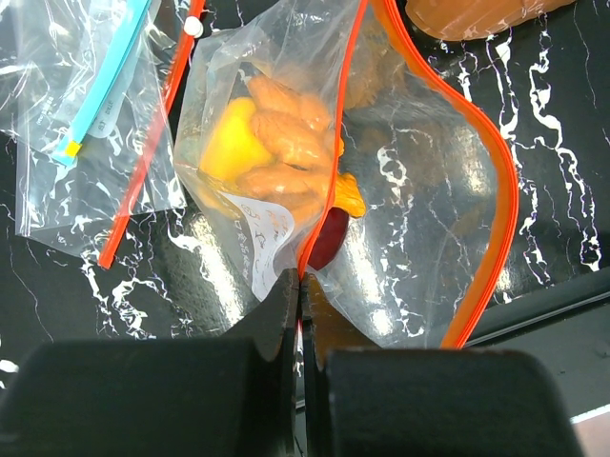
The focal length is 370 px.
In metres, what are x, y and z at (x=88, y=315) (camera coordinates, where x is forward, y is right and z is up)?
(0.369, -0.219, -0.084)

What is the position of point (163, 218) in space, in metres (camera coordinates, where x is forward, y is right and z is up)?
(0.362, -0.140, 0.013)

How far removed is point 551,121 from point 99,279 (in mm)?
486

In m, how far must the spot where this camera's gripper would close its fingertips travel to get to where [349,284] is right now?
0.244

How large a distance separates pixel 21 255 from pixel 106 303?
0.299 feet

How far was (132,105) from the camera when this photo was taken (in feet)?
1.115

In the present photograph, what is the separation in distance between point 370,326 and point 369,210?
12.3cm

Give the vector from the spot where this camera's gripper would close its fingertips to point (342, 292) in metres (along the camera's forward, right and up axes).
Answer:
(0.238, 0.040, -0.044)

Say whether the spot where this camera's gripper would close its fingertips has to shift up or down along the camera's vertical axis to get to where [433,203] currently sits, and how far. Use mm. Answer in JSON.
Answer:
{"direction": "up", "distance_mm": 49}

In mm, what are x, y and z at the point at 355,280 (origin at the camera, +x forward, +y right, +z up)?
(386, 51, -50)

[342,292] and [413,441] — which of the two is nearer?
[413,441]

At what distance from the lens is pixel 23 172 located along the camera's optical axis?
34.3cm

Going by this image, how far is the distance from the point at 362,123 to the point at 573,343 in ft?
1.125

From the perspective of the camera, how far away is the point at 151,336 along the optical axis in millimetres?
377

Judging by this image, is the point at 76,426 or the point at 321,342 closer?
the point at 76,426

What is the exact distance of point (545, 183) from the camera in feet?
1.275

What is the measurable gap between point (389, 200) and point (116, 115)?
27.3cm

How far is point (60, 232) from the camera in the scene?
0.355 m

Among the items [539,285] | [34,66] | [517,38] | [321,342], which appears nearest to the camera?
[321,342]

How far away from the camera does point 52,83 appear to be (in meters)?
0.324

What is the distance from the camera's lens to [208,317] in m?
0.380

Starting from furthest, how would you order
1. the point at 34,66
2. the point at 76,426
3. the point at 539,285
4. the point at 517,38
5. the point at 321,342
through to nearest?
the point at 539,285
the point at 517,38
the point at 34,66
the point at 321,342
the point at 76,426

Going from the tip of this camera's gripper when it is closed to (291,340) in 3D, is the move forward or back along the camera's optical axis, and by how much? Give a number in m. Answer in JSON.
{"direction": "back", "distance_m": 0.062}

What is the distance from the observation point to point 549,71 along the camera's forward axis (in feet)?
1.222

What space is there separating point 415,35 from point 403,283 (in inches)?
9.72

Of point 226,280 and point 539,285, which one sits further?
point 539,285

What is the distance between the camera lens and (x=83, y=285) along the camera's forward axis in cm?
36.5
